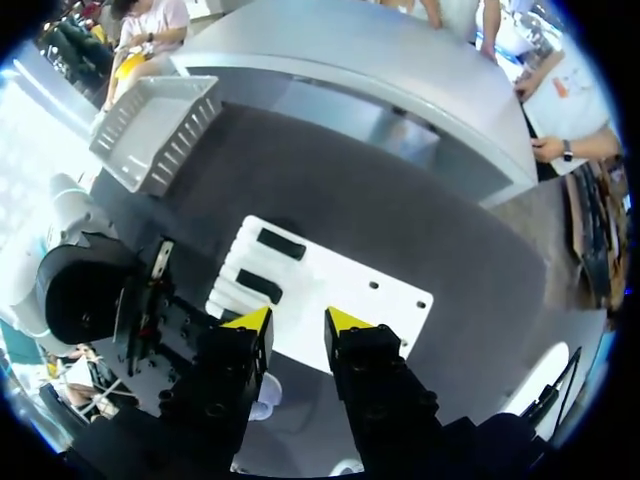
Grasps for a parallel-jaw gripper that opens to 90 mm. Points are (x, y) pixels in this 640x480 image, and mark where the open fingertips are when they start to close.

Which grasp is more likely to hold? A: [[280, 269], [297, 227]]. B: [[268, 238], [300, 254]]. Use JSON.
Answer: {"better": "A", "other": "too_narrow"}

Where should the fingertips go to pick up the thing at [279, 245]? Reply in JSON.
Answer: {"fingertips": [[276, 260], [289, 231]]}

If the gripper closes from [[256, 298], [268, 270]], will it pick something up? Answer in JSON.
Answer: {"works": true}

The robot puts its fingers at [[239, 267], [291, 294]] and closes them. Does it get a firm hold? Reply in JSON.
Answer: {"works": true}

